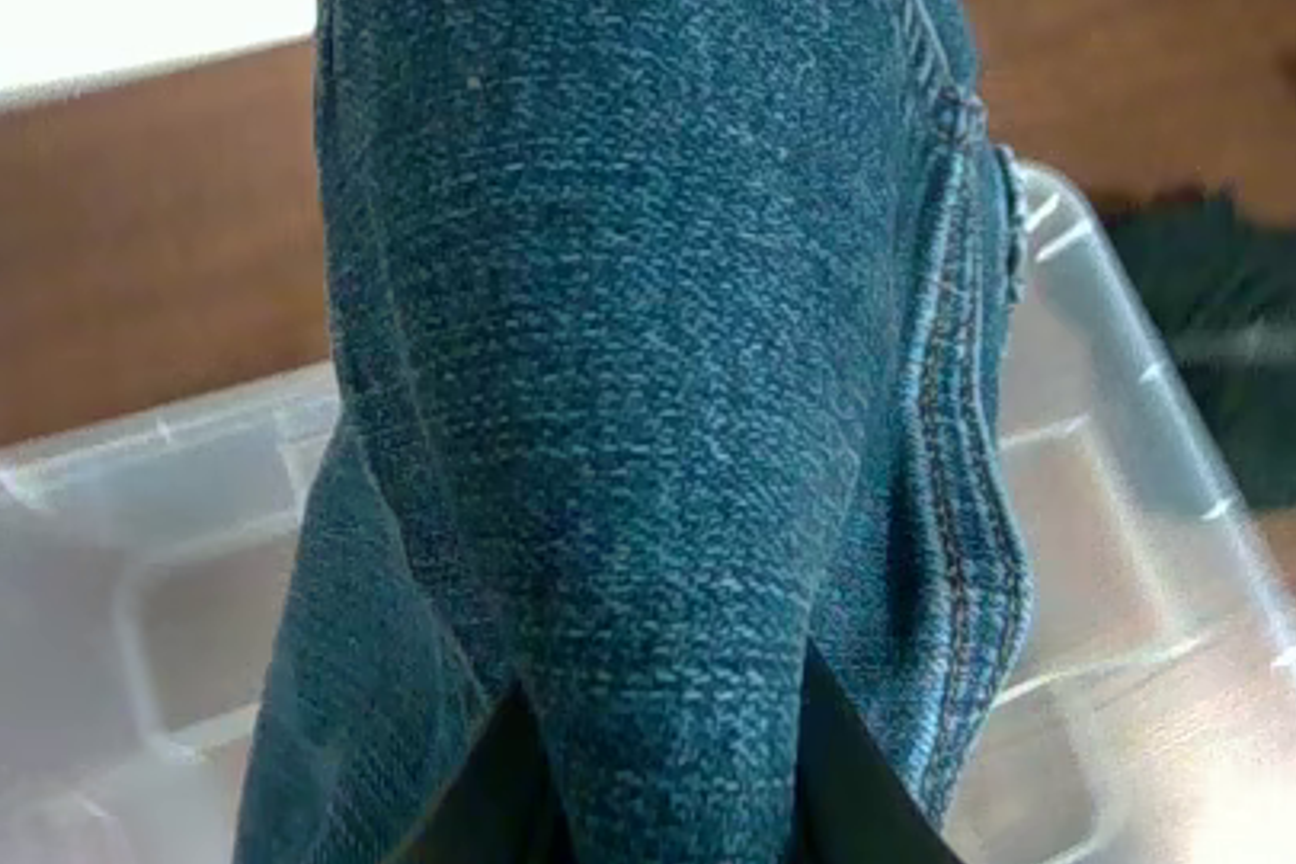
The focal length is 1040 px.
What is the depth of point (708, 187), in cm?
8.1
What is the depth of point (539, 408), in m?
0.075
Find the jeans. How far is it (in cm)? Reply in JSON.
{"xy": [664, 171], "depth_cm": 8.0}
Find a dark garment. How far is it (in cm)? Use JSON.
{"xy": [1227, 273], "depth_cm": 50.6}
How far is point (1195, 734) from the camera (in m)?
0.445
